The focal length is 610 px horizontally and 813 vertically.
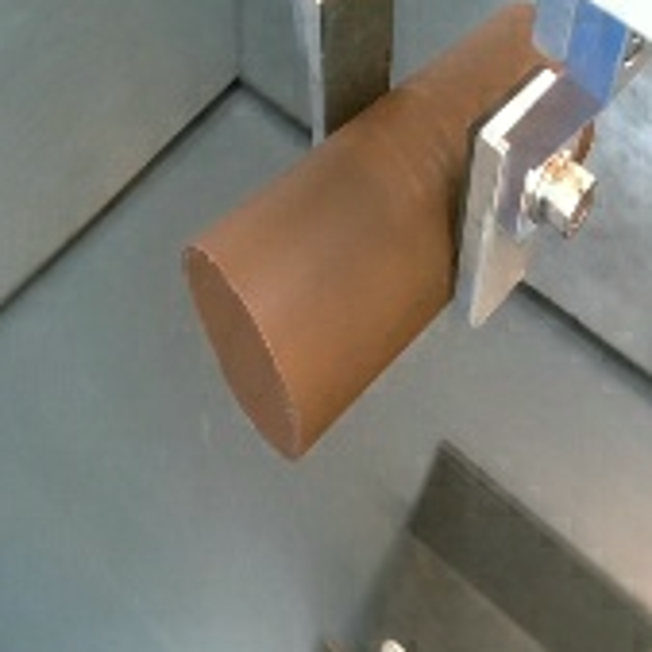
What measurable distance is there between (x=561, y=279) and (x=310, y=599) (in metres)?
0.209

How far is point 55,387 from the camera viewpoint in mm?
351

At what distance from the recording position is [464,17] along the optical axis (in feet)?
1.268

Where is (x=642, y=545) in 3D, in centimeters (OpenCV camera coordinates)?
(17.0, 8.9, 31.0)

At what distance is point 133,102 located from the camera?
0.412 meters

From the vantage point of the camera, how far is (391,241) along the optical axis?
5.09 inches

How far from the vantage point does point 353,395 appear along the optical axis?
0.434 ft

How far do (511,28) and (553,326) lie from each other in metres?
0.239

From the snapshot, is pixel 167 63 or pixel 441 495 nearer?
pixel 441 495

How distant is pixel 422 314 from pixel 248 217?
4.2cm

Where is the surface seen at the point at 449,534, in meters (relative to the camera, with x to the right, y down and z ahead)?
(0.062, 0.078, 0.297)

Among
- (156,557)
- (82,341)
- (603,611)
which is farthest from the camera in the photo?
(82,341)

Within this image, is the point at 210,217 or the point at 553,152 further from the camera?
the point at 210,217

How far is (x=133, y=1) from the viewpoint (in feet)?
1.344

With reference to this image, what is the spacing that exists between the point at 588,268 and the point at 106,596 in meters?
0.301

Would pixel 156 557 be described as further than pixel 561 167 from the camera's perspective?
Yes

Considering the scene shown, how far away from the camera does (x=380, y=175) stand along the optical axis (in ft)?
0.435

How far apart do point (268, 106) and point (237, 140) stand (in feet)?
0.118

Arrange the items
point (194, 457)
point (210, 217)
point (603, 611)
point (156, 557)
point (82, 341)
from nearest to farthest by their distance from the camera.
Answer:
1. point (603, 611)
2. point (156, 557)
3. point (194, 457)
4. point (82, 341)
5. point (210, 217)

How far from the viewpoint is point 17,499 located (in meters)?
0.321

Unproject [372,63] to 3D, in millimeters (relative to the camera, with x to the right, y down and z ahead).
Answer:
(12, -49, 151)

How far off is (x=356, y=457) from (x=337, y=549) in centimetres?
4.1

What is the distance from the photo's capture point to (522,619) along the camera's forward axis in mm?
284
